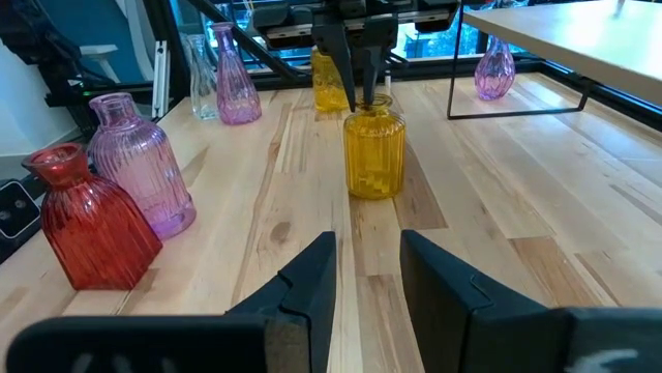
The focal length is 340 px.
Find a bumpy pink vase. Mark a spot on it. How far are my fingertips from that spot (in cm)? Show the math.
Where the fingertips would meet: at (370, 245), depth ≈ 10.9 cm
Bumpy pink vase: at (494, 68), depth ≈ 53.8 cm
Forward = object depth - fingertip depth = 53.8 - 10.9 = 42.9 cm
Right of the fingertips ≈ 24.2 cm
Down from the fingertips ≈ -21.0 cm
Distance = √(forward² + right² + down²) = √(42.9² + 24.2² + (-21.0)²) = 53.5 cm
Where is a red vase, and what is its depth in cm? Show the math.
Position in the image: (104, 242)
Edges: (54, 147), (130, 288)
Apparent size = √((130 - 54)² + (288 - 147)²) = 160 px
Actual size ≈ 11.8 cm
Depth = focal length × actual size / apparent size = 340 × 11.8 / 160 = 25.1 cm
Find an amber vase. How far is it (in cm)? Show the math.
Position in the image: (373, 125)
Edges: (374, 95), (374, 198)
Apparent size = 198 - 95 = 103 px
Actual size ≈ 10.1 cm
Depth = focal length × actual size / apparent size = 340 × 10.1 / 103 = 33.3 cm
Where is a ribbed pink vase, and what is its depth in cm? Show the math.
Position in the image: (129, 150)
Edges: (98, 116), (193, 219)
Apparent size = √((193 - 98)² + (219 - 116)²) = 140 px
Actual size ≈ 11.9 cm
Depth = focal length × actual size / apparent size = 340 × 11.9 / 140 = 28.9 cm
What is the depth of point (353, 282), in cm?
25.9
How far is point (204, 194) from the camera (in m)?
0.376
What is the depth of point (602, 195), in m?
0.330
